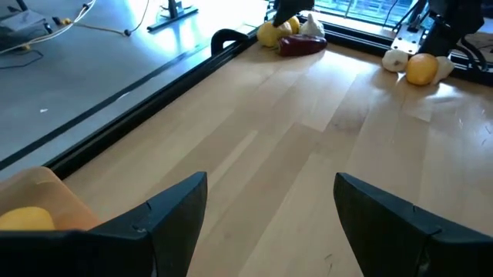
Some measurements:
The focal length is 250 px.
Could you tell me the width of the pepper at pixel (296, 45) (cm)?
4.3 centimeters or so.

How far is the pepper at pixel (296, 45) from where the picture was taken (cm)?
Depth: 53.4 centimeters.

